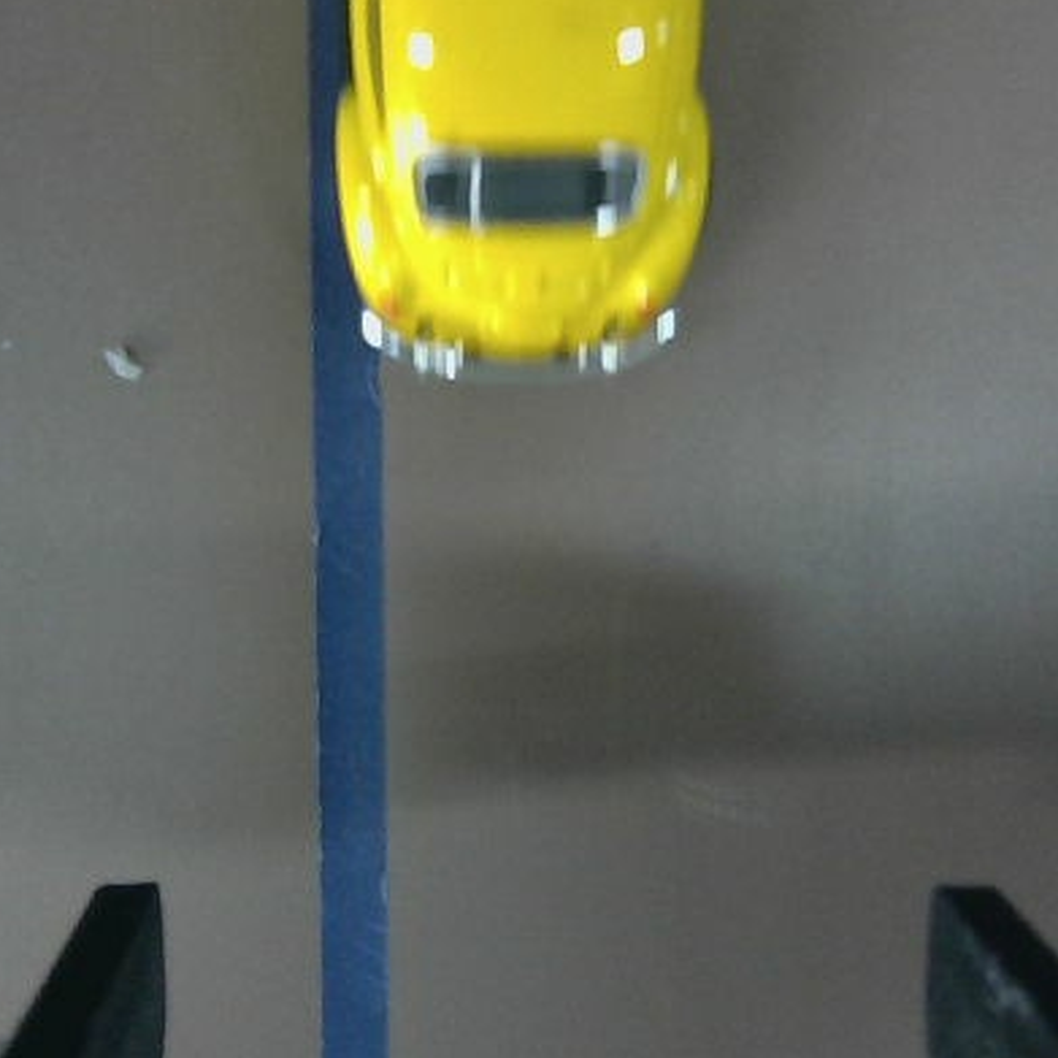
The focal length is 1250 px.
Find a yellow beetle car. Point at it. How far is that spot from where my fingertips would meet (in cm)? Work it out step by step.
Where the fingertips would meet: at (537, 915), depth ~ 16.0 cm
Yellow beetle car: at (520, 120), depth ~ 13.5 cm
Forward = object depth - fingertip depth = 13.5 - 16.0 = -2.5 cm
Right of the fingertips ~ -0.4 cm
Down from the fingertips ~ -9.5 cm
Distance = sqrt(forward**2 + right**2 + down**2) = sqrt((-2.5)**2 + (-0.4)**2 + (-9.5)**2) = 9.8 cm
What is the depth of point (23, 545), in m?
0.18
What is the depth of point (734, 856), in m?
0.19
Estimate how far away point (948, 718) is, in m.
0.18
